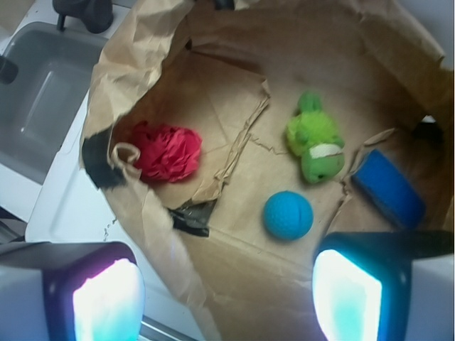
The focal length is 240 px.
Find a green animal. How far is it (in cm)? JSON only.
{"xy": [315, 141], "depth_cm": 19.3}
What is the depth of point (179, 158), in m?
0.197
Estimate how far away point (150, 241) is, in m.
0.098
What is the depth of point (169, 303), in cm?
21.2
